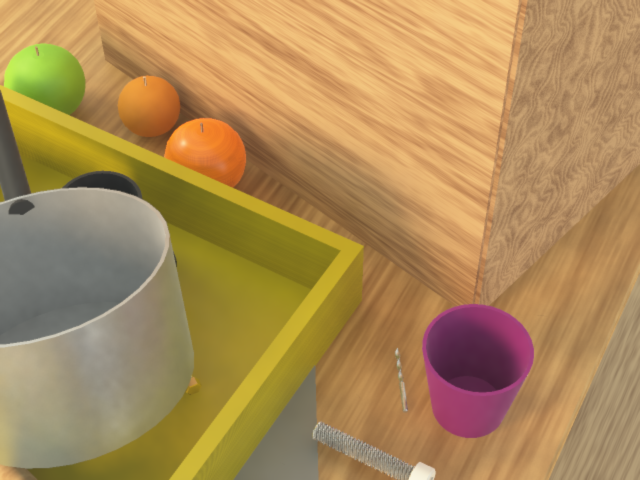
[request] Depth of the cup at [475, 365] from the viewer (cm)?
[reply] 97.2 cm
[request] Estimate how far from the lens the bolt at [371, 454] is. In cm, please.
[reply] 91.5 cm
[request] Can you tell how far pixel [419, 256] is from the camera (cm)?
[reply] 102.8 cm
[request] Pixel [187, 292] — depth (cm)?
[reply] 104.2 cm
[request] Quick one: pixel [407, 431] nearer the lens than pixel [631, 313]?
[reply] yes
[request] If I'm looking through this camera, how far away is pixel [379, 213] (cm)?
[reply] 103.4 cm
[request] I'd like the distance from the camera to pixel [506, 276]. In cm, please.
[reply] 102.7 cm
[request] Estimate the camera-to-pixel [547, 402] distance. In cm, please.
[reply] 97.0 cm
